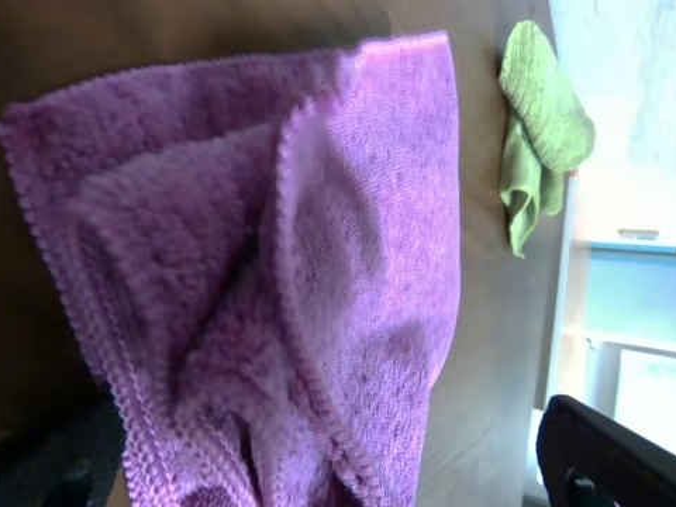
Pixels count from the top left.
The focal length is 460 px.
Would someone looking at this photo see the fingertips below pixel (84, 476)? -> no
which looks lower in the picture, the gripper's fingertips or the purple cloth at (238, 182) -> the gripper's fingertips
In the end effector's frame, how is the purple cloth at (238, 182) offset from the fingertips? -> left 16 mm / up 45 mm / forward 18 mm
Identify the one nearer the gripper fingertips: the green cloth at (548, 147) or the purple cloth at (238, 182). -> the purple cloth
